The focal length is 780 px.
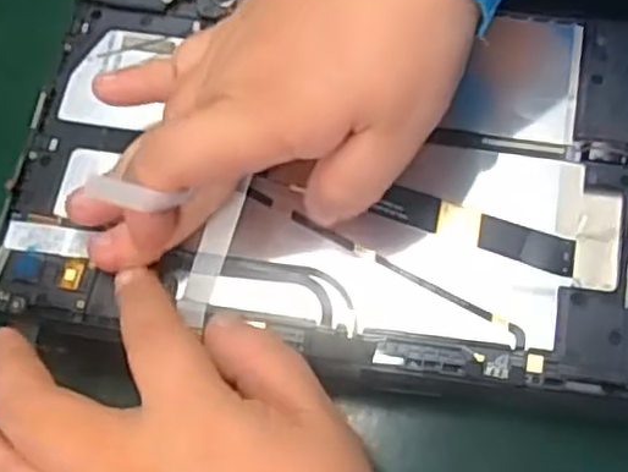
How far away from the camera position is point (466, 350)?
0.816ft

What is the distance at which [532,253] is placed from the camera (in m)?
0.260

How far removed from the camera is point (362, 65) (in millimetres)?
228

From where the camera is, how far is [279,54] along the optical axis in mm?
236

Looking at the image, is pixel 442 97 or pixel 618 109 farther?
pixel 618 109

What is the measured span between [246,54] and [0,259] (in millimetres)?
114

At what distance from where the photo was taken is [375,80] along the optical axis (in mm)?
229

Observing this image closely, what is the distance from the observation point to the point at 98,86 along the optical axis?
275 millimetres

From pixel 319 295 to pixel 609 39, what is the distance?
0.145 meters

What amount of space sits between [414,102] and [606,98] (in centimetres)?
8.9

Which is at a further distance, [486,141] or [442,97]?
[486,141]

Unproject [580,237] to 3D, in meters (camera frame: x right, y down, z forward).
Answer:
(0.093, 0.000, 0.259)

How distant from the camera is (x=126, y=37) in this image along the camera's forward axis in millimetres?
316

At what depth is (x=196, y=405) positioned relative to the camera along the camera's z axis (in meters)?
0.218

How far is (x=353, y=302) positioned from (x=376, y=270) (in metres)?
0.014

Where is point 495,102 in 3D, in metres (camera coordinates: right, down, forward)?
(0.083, -0.060, 0.347)

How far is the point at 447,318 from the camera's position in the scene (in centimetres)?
25.5

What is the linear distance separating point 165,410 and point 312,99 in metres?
0.097

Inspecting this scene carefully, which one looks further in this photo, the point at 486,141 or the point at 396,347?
the point at 486,141

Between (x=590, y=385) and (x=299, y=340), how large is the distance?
0.318 ft

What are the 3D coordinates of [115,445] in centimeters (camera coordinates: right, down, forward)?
(-5.3, 5.7, 21.6)
